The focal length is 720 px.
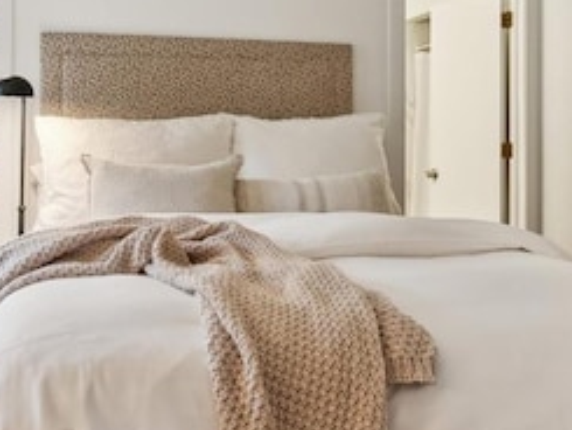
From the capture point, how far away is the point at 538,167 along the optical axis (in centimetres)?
413

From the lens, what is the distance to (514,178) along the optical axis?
4.16 m

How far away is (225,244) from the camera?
1.76 meters

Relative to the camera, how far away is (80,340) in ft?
4.07

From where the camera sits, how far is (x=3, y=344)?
4.02 feet

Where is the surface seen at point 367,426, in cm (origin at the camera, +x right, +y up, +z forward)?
(13, -35, 127)

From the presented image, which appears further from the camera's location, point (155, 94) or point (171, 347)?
point (155, 94)

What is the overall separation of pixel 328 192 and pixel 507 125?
1728 millimetres

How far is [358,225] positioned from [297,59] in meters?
1.79

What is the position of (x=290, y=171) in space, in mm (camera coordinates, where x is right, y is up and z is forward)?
(13, 191, 3079)

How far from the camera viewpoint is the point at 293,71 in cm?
362

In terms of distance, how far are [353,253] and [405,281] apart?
0.30 metres

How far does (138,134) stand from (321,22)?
4.14 feet

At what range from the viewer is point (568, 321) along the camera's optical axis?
5.03ft

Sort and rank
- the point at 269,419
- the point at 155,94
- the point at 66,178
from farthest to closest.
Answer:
the point at 155,94
the point at 66,178
the point at 269,419

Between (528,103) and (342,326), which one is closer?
(342,326)

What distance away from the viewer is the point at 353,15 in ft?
12.3

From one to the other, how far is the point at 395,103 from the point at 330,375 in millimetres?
2769

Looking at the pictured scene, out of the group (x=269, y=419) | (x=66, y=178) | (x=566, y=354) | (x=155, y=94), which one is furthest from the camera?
(x=155, y=94)

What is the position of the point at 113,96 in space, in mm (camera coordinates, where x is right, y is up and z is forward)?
(-829, 566, 3342)

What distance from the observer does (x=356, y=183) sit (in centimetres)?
300

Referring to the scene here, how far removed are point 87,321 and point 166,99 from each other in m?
2.27
